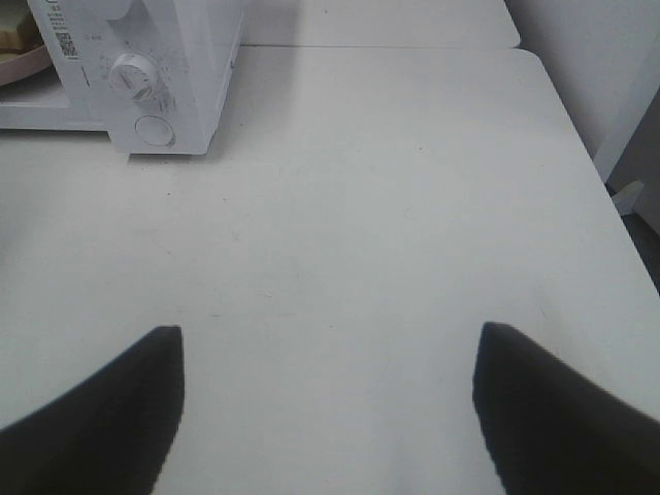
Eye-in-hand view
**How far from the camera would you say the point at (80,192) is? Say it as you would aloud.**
Five hundred seven millimetres.

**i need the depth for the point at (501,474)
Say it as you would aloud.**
One hundred eight millimetres.

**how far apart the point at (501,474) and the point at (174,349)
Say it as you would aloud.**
Seventy-four millimetres.

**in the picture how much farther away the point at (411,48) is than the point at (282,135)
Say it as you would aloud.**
One hundred twenty-eight millimetres.

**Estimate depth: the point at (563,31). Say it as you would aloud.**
Six hundred sixty millimetres.

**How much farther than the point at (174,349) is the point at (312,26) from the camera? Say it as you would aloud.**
Six hundred twenty-five millimetres.

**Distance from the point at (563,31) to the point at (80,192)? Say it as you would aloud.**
Six hundred one millimetres.

